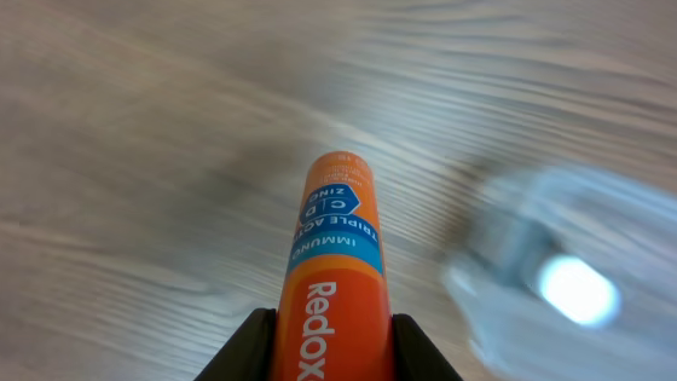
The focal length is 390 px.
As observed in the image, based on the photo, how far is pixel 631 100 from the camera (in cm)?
31.5

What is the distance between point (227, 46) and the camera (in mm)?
288

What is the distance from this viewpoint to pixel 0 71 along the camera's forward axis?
0.919 ft

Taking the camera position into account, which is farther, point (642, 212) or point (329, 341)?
point (642, 212)

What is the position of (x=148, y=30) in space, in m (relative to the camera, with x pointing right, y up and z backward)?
(-0.140, 0.117, -0.283)

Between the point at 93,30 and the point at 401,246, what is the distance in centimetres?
28.4

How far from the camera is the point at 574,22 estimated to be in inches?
11.92

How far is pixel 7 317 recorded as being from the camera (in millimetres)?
307

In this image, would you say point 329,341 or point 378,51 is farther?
point 378,51

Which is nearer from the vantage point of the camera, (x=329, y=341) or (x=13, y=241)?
(x=329, y=341)

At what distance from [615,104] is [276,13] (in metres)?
0.275

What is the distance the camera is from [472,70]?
0.303 m

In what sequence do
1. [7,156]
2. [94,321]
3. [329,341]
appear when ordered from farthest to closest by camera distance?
1. [94,321]
2. [7,156]
3. [329,341]

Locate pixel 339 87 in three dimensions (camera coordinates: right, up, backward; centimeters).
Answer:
(0.0, 7.8, -29.8)

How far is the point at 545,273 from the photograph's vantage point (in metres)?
0.332

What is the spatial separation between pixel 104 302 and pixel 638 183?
1.468ft

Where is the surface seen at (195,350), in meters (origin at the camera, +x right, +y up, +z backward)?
(-0.119, -0.132, -0.322)

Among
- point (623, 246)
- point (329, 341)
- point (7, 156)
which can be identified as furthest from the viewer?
point (623, 246)

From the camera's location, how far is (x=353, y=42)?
294 millimetres

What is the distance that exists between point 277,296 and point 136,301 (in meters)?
0.114

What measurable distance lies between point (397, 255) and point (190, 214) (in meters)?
0.168

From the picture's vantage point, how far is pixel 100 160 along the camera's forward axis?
0.294 meters

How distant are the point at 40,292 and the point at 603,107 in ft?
1.553
